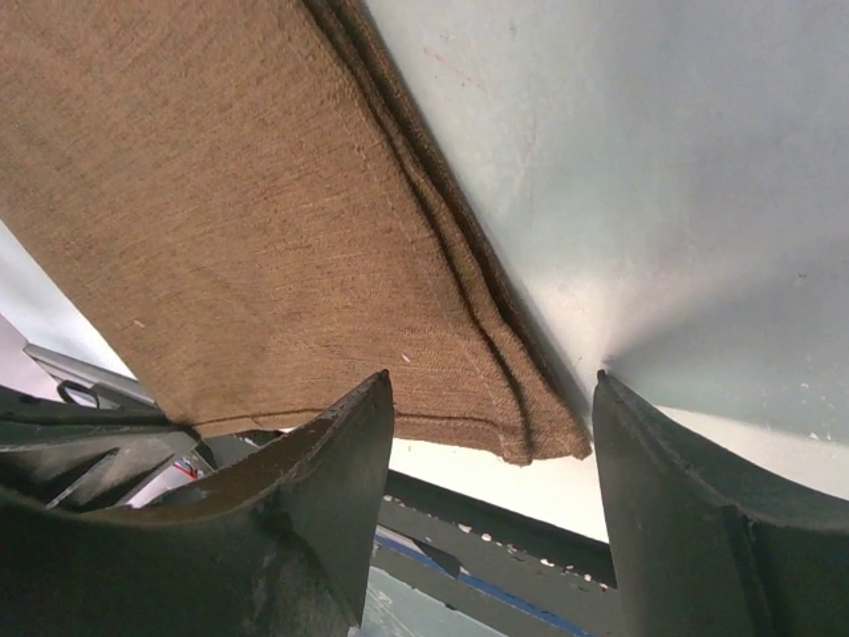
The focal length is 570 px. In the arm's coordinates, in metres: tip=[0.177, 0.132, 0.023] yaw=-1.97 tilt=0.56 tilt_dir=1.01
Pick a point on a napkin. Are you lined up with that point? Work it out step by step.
Napkin: at (236, 226)
Going straight down, the gripper lands at: (513, 356)
Offset right in the image ≈ -0.104 m
Offset up in the image ≈ 0.005 m
Image right, in the arm's axes = (cos(yaw), sin(yaw)) = (cos(-1.97), sin(-1.97)) = (-0.389, -0.921)
Image up, in the arm's axes = (-sin(yaw), cos(yaw)) = (0.921, -0.389)
Move = offset right × image right + offset up × image up = -0.104 × (-0.389, -0.921) + 0.005 × (0.921, -0.389) = (0.045, 0.094) m
Goal = tip + move = (0.177, 0.132) + (0.045, 0.094) = (0.222, 0.226) m
Length of the move = √(0.045² + 0.094²) = 0.104 m
Lined up (within 0.02 m)? 0.104 ≥ 0.02, so no
